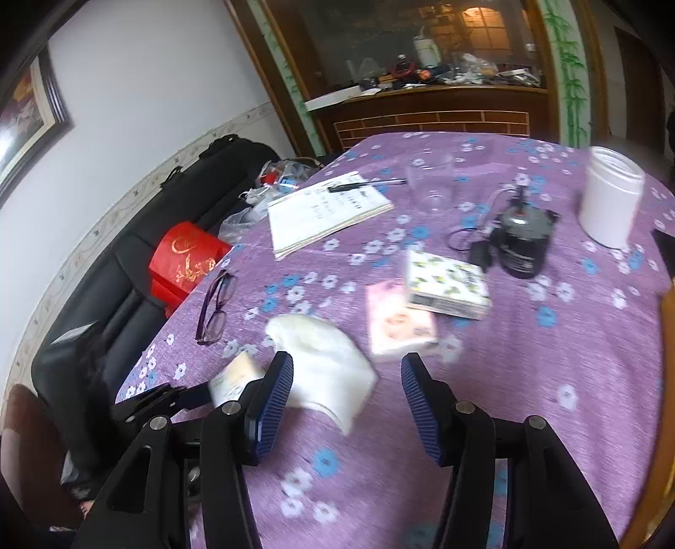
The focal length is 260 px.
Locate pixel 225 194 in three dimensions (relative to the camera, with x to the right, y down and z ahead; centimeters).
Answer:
(-58.0, -46.9, 111.6)

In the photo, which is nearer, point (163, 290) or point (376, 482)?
point (376, 482)

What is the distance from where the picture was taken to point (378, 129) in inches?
41.89

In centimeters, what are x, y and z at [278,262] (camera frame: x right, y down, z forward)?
(-9.2, -3.9, 35.5)

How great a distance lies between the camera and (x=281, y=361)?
106 mm

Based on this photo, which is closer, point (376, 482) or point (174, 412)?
point (376, 482)

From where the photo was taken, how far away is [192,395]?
19.1cm

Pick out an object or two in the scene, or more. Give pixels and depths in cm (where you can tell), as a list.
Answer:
- white jar (610,197)
- red bag (185,257): 70.5 cm
- clear cup (430,188)
- pen (346,187): 43.6 cm
- white patterned pack (447,283): 19.3 cm
- pink tissue pack (398,323): 20.3 cm

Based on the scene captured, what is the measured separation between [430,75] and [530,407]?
1.226m

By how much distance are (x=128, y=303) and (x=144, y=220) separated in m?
0.379

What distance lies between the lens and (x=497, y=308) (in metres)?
0.203

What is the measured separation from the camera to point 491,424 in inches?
2.50

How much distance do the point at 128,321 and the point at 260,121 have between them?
1428 millimetres

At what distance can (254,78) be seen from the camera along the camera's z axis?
1225 millimetres

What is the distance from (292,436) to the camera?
186 mm

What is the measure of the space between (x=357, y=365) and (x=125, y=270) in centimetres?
114.4

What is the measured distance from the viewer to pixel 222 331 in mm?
300

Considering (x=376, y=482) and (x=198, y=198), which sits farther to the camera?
(x=198, y=198)
